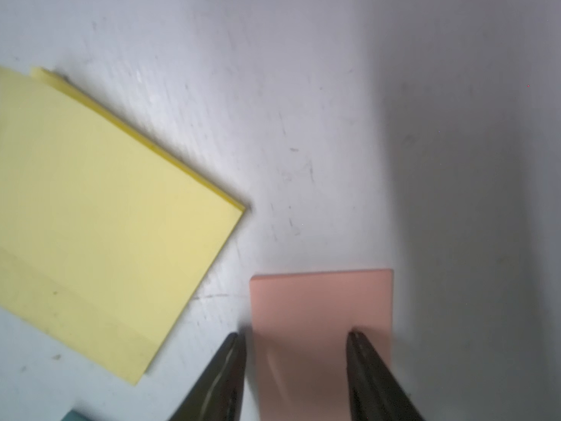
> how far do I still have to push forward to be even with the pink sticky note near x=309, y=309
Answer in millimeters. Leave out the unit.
7
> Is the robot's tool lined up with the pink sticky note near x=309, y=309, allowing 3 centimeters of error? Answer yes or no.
yes
